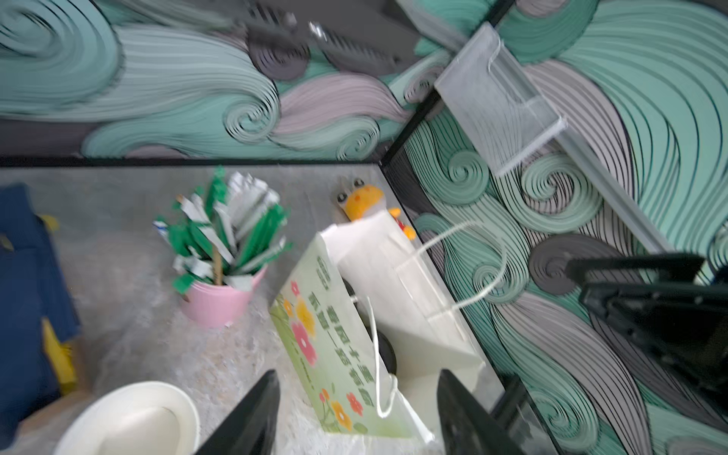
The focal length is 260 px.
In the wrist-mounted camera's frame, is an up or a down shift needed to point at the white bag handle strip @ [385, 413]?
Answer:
down
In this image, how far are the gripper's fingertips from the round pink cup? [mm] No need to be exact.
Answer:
309
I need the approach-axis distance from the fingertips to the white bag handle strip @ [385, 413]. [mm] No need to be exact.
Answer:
86
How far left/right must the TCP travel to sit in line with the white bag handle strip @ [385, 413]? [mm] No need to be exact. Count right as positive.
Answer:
28
